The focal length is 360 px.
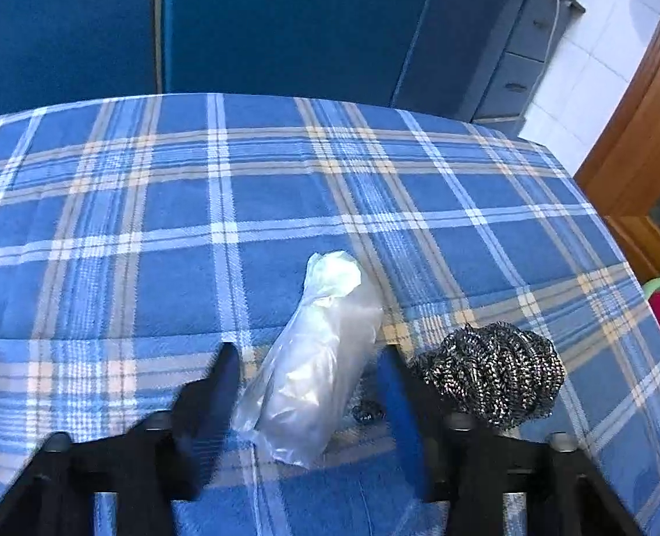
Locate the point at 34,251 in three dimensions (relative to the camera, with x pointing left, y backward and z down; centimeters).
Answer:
(14.7, -13.4, -0.7)

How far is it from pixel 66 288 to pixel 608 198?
1.357 metres

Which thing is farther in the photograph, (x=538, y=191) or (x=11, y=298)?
(x=538, y=191)

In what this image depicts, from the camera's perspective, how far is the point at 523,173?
26.5cm

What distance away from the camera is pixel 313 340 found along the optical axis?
109 millimetres

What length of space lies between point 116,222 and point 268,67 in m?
0.421

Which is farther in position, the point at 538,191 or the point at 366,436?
the point at 538,191

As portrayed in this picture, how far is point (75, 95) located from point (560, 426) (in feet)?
1.810

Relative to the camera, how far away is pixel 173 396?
0.116 m

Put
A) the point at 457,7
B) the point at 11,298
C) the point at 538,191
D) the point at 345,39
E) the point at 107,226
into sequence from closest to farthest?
the point at 11,298 < the point at 107,226 < the point at 538,191 < the point at 345,39 < the point at 457,7

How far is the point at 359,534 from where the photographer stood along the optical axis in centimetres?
10.0

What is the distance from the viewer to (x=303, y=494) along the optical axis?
106 mm

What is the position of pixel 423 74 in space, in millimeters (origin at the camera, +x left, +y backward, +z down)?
(-206, -676, -414)

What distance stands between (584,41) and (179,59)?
123.8 centimetres

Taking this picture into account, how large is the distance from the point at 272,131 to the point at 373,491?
0.211 m

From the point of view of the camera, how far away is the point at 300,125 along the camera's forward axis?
0.234m

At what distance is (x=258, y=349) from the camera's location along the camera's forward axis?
0.443 ft

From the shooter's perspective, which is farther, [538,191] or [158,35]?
[158,35]

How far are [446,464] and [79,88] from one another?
0.497 m

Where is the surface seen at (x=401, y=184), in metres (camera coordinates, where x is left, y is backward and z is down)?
(-0.045, -0.216, -0.052)

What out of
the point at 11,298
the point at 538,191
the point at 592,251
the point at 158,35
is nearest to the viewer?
the point at 11,298

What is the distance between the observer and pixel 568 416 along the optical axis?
0.457 feet

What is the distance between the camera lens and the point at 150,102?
223 mm
